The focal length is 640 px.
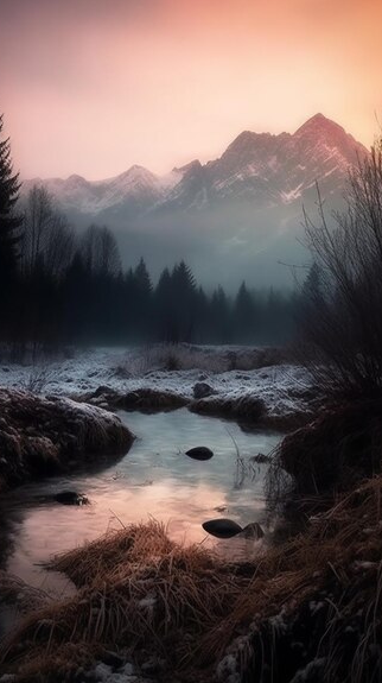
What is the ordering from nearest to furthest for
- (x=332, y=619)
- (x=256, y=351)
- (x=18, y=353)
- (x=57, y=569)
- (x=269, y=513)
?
(x=332, y=619)
(x=57, y=569)
(x=269, y=513)
(x=18, y=353)
(x=256, y=351)

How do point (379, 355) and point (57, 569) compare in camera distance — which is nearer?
point (57, 569)

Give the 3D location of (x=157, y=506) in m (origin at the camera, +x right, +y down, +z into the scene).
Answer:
(-0.46, 2.24, 8.71)

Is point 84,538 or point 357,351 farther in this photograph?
point 357,351

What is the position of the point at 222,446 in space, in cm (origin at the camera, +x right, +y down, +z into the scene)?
(68, 227, 1398)

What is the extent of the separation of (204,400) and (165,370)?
983 centimetres

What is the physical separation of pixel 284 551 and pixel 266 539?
1905 mm

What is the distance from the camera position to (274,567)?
518 centimetres

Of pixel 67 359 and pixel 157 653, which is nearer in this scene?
pixel 157 653

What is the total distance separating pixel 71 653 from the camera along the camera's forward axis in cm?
401

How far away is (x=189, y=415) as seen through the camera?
19.6 m

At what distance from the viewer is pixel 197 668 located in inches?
155

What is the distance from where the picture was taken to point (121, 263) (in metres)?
78.3

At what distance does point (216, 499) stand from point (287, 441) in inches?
64.3

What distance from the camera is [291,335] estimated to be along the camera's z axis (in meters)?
12.0

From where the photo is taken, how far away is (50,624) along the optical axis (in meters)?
4.43

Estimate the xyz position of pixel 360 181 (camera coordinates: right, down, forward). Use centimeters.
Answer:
(282, -267, 1078)

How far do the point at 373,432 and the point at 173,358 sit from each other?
23461 mm

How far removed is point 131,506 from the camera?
28.5ft

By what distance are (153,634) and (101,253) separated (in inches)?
2918

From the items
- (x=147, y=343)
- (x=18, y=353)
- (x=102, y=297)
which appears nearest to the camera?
(x=18, y=353)

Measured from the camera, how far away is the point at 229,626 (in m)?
4.10

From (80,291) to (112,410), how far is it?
130ft
